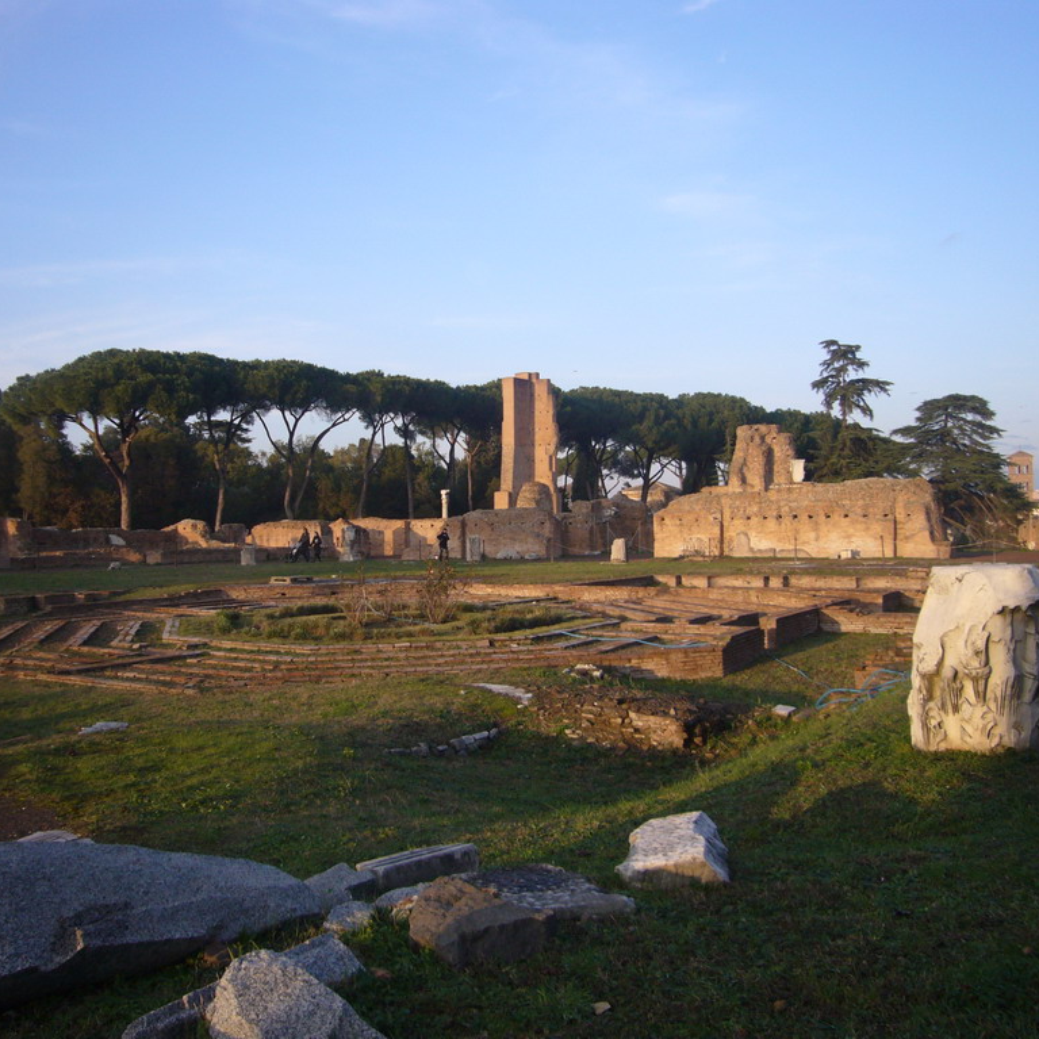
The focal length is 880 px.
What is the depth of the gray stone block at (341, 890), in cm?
365.4
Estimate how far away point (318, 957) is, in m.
2.816
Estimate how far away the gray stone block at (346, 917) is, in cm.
324.8
